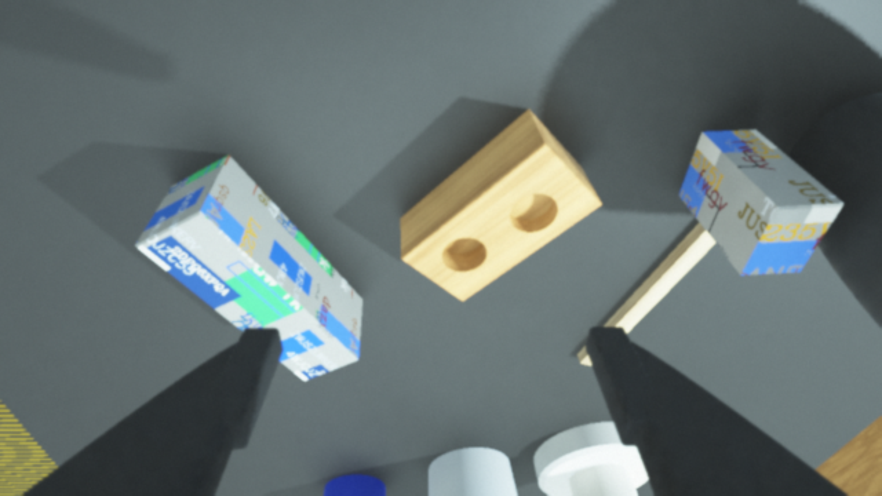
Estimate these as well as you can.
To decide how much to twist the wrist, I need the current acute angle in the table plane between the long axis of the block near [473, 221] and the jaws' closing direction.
44 deg
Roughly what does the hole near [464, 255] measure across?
1.9 centimetres
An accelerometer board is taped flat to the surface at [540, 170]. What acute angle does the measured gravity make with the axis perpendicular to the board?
0 deg
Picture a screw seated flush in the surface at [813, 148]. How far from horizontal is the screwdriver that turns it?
16 deg
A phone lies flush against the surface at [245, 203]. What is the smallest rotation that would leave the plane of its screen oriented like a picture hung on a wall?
0 deg
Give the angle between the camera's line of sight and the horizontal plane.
49 deg
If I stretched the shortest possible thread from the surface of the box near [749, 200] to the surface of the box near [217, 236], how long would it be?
16.3 centimetres
